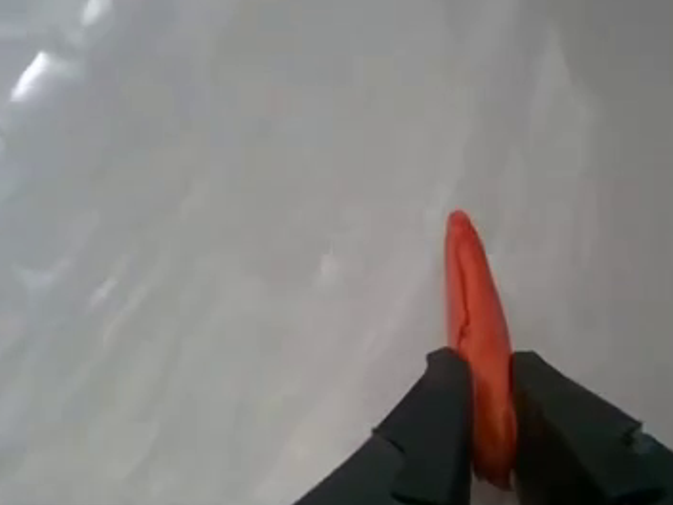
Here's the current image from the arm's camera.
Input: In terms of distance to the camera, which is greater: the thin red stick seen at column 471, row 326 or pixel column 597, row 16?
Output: Pixel column 597, row 16 is farther.
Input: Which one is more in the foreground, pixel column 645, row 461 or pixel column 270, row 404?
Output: Pixel column 645, row 461, by the look of it.
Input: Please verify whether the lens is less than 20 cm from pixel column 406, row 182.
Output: yes
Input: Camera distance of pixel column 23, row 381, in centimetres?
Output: It's roughly 13.2 cm from the lens.
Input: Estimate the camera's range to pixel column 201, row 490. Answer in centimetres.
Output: Approximately 11.1 cm.
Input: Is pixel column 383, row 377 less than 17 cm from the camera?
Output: yes
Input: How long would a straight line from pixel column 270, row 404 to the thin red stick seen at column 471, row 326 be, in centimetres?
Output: Around 4.1 cm.
